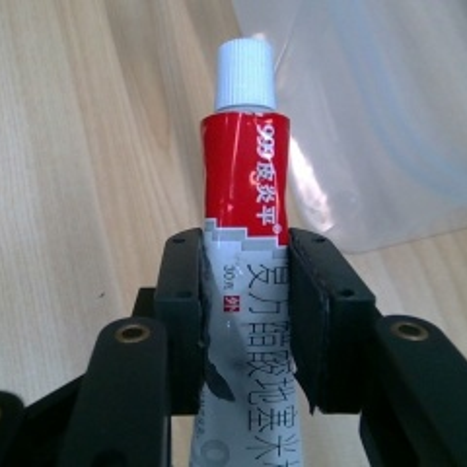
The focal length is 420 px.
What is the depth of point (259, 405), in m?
0.09
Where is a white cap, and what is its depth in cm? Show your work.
Location: (246, 53)
Opposite edges: (219, 75), (274, 73)
Span in the image = √((274 − 219)² + (75 − 73)²) = 55 px
Real span ≈ 1.3 cm
Depth = focal length × real span / span in the image = 420 × 1.3 / 55 = 9.9 cm
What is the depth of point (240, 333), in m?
0.09
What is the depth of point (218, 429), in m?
0.09
